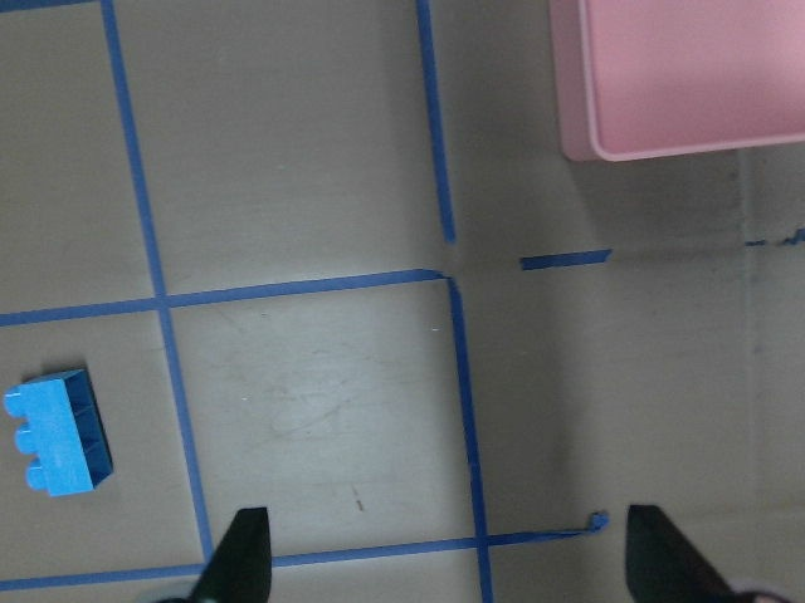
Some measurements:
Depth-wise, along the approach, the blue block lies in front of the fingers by 11.6 in.
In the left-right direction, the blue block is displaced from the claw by 11.5 in to the left.
